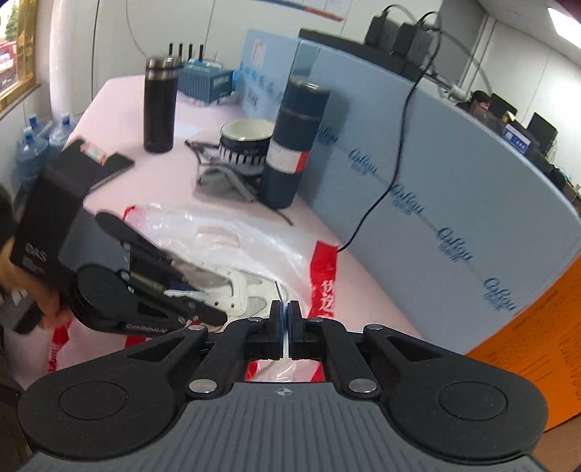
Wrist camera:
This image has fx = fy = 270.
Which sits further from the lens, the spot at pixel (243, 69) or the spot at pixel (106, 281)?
The spot at pixel (243, 69) sits farther back.
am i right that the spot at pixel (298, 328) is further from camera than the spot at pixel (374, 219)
No
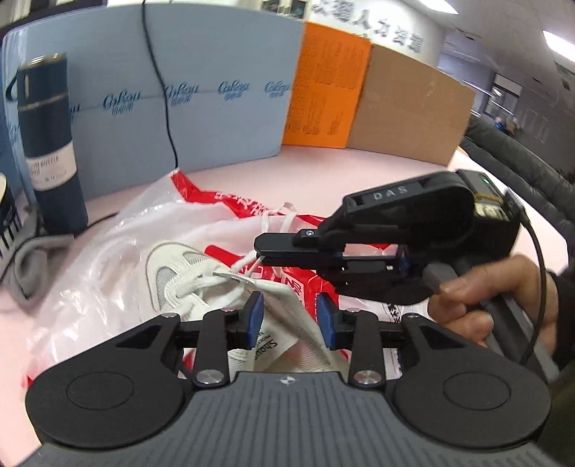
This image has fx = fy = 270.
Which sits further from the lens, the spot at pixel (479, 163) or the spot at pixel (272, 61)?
The spot at pixel (479, 163) sits farther back.
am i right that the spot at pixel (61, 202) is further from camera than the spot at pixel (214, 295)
Yes
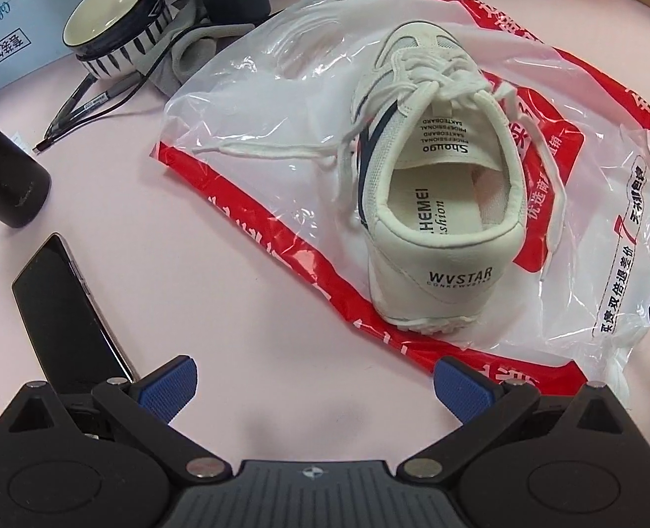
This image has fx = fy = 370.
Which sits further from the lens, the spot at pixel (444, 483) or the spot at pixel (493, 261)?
The spot at pixel (493, 261) sits farther back.
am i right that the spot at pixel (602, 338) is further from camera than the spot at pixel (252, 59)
No
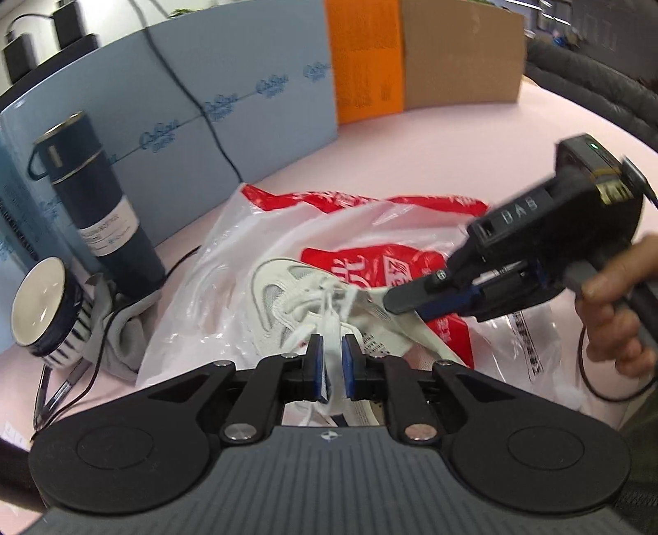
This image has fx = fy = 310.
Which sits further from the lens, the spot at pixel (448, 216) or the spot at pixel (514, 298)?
The spot at pixel (448, 216) sits farther back.
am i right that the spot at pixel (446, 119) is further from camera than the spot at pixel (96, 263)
Yes
